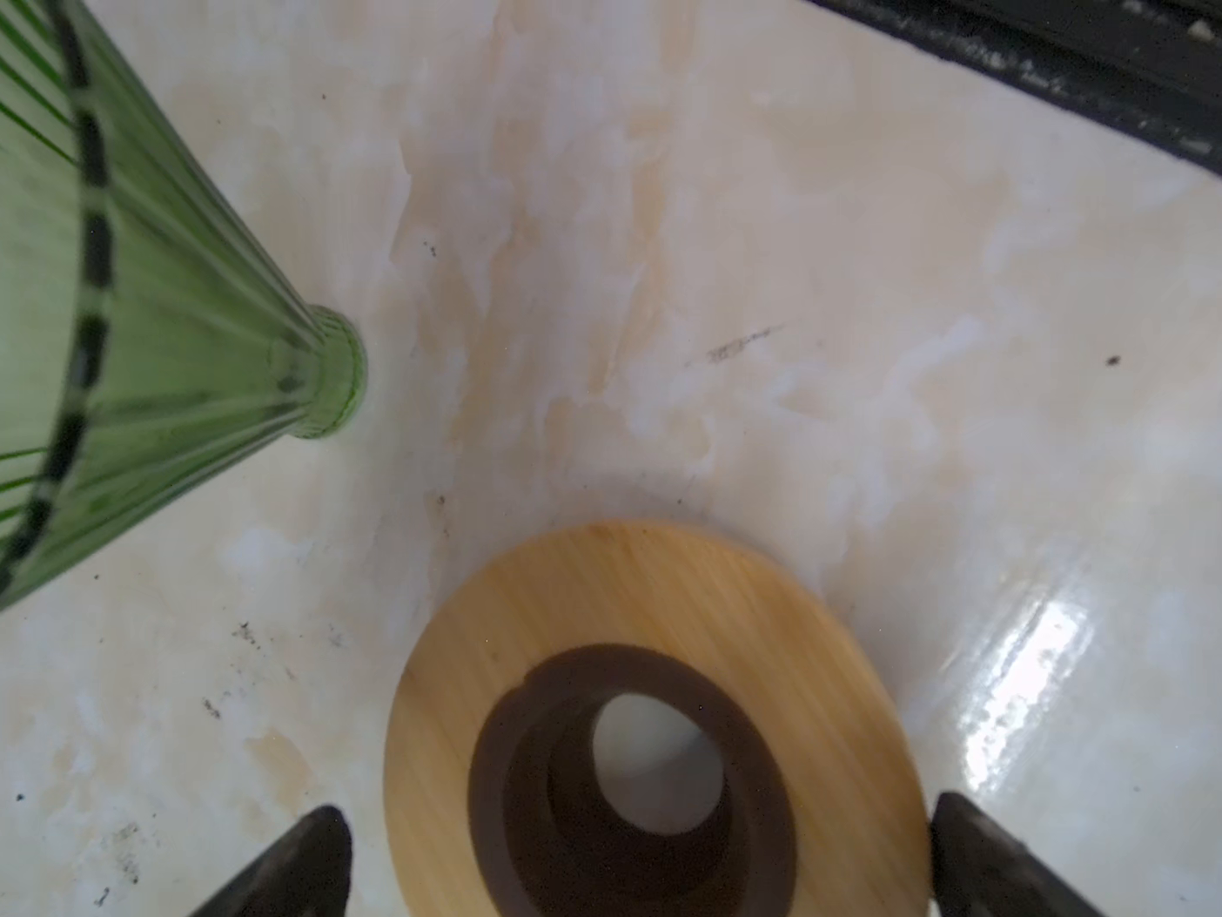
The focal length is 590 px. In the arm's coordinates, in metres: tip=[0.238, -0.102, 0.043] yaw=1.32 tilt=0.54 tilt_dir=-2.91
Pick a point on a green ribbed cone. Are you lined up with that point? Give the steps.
Green ribbed cone: at (5, 299)
Going straight down, the gripper lands at: (673, 743)
Error right in the image ≈ -0.116 m
Error up in the image ≈ 0.085 m
Image right, in the arm's axes = (cos(yaw), sin(yaw)) = (cos(1.32), sin(1.32)) = (0.248, 0.969)
Image up, in the arm's axes = (-sin(yaw), cos(yaw)) = (-0.969, 0.248)
Move = error right × image right + error up × image up = -0.116 × (0.248, 0.969) + 0.085 × (-0.969, 0.248) = (-0.111, -0.091) m
New position = tip + move = (0.238, -0.102) + (-0.111, -0.091) = (0.127, -0.193) m
Length of the move = √((-0.111)² + (-0.091)²) = 0.144 m
Lined up (within 0.02 m)? 0.144 ≥ 0.02, so no
